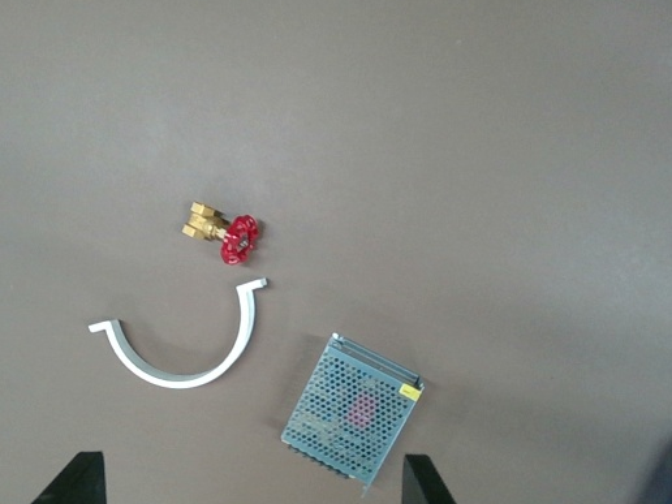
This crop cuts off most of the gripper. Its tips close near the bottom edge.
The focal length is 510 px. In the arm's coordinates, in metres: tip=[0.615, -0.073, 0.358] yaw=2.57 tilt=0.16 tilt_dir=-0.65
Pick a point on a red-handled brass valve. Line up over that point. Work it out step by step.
Red-handled brass valve: at (207, 225)
Where the gripper would land: (332, 323)
Offset right in the image ≈ -0.122 m
Offset up in the image ≈ 0.102 m
Image right, in the arm's axes = (cos(yaw), sin(yaw)) = (cos(2.57), sin(2.57)) = (-0.841, 0.541)
Image up, in the arm's axes = (-sin(yaw), cos(yaw)) = (-0.541, -0.841)
Move = offset right * image right + offset up * image up = -0.122 * (-0.841, 0.541) + 0.102 * (-0.541, -0.841) = (0.047, -0.152) m
Goal = tip + move = (0.615, -0.073) + (0.047, -0.152) = (0.662, -0.225) m
Distance to move = sqrt(0.047^2 + (-0.152)^2) = 0.159 m
Lined up before the move (within 0.02 m)? 0.159 >= 0.02, so no
